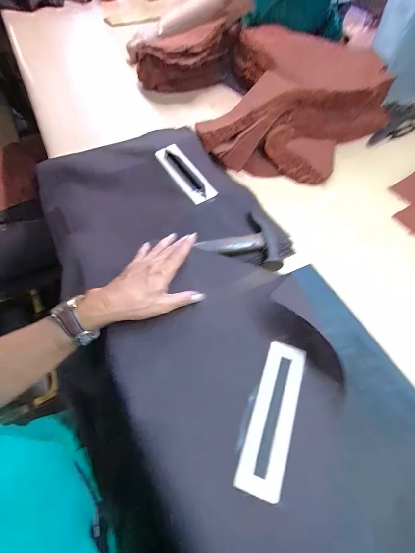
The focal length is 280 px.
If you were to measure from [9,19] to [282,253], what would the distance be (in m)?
1.395

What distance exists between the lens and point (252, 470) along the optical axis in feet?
0.873

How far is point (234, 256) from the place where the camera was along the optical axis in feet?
1.403

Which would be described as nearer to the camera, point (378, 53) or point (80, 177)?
point (80, 177)

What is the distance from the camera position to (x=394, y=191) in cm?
54.9

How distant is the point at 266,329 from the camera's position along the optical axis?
13.97 inches

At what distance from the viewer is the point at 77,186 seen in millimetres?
538

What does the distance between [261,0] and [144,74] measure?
488 mm

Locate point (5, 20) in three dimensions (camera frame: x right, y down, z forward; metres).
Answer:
(-0.756, -0.952, 1.085)

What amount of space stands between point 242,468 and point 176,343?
0.153 m

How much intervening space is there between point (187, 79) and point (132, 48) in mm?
271

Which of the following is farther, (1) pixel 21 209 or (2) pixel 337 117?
(1) pixel 21 209

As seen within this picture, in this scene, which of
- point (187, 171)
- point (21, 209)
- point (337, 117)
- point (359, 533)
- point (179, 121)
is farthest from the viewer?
point (21, 209)

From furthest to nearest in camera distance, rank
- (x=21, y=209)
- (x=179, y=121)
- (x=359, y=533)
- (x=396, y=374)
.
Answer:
(x=21, y=209) → (x=179, y=121) → (x=396, y=374) → (x=359, y=533)

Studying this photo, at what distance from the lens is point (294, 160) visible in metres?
0.545

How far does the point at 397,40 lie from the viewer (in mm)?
659

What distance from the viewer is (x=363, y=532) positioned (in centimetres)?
25.8

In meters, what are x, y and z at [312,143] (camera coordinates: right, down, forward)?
(0.211, -0.267, 0.573)

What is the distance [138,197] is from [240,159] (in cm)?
21.7

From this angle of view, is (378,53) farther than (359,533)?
Yes

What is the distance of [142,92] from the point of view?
76.3cm

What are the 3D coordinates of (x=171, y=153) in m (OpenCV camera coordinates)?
(-0.067, -0.225, 0.522)

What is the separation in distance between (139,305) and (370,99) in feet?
2.271
